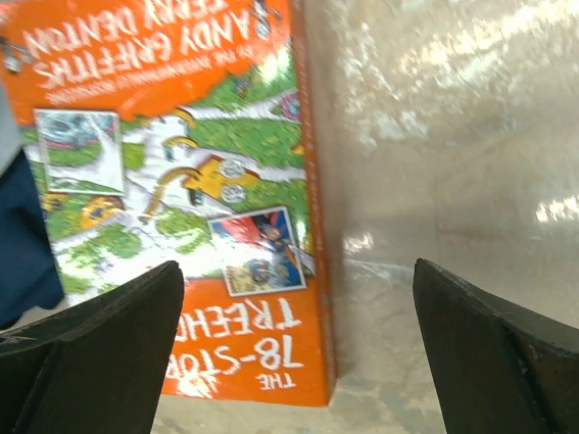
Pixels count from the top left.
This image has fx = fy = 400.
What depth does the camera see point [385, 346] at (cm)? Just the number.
20.3
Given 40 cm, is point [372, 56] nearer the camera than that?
Yes.
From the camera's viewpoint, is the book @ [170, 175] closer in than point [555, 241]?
No.
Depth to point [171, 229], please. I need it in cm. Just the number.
19.6
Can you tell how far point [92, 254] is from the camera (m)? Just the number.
0.208
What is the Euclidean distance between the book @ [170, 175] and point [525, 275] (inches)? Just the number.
6.4
